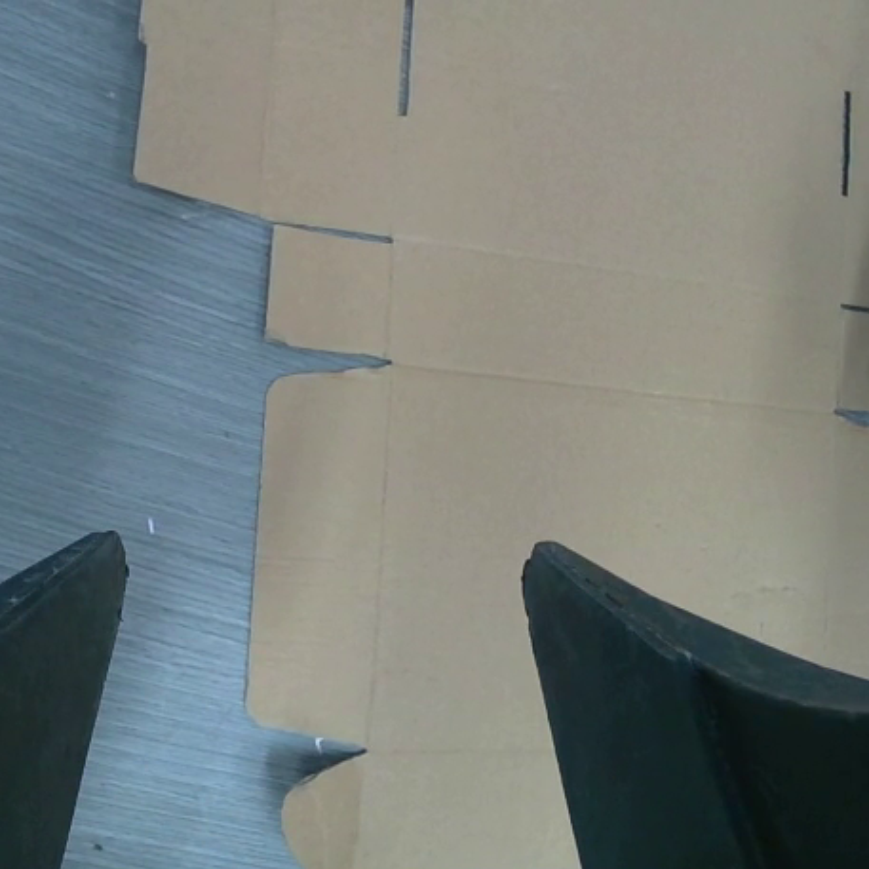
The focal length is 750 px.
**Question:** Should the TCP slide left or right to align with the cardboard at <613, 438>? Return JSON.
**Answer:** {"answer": "right"}

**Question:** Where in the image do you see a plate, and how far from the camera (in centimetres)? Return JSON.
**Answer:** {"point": null, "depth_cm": null}

